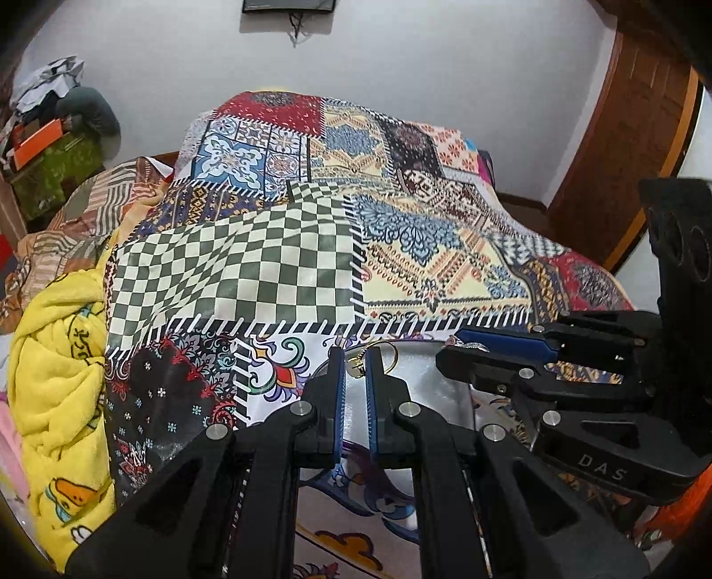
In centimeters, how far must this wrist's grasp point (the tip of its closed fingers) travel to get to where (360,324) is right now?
7.0

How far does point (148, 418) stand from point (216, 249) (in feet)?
0.502

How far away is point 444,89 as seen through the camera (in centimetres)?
112.6

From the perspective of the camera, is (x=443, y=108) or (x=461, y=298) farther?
(x=443, y=108)

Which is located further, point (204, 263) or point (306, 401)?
point (204, 263)

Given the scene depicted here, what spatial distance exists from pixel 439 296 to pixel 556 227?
7.116ft

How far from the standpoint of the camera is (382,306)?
0.208 metres

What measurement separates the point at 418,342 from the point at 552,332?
82 millimetres

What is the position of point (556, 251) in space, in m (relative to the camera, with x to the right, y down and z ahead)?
(0.343, -0.061, 0.376)

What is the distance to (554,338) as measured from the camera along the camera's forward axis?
0.375ft

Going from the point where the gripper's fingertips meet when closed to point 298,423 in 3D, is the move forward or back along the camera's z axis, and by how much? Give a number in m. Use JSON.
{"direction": "back", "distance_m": 0.059}

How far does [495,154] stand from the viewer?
4.881ft

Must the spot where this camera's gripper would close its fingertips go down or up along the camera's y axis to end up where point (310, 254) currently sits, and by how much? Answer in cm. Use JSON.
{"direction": "up", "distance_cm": 6.0}

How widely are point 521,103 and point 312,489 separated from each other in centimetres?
196.0

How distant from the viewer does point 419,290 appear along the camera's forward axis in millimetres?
218

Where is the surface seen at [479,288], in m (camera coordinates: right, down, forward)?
(0.109, 0.002, 0.227)

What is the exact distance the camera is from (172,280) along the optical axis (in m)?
0.208

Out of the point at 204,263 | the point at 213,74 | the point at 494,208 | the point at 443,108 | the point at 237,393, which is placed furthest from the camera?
the point at 443,108

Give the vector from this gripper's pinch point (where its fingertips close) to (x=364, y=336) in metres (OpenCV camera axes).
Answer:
(0.006, 0.001, 0.067)

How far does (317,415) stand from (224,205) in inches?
14.66

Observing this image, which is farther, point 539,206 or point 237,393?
point 539,206

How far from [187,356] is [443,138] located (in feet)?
2.474

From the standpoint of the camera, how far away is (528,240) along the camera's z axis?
17.19 inches

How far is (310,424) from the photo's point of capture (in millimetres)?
74

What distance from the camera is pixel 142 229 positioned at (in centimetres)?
30.6

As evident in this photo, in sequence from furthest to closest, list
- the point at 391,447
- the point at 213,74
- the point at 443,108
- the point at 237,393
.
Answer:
1. the point at 443,108
2. the point at 213,74
3. the point at 237,393
4. the point at 391,447

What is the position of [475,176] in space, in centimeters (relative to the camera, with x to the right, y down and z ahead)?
(31.2, -29.1, 62.9)
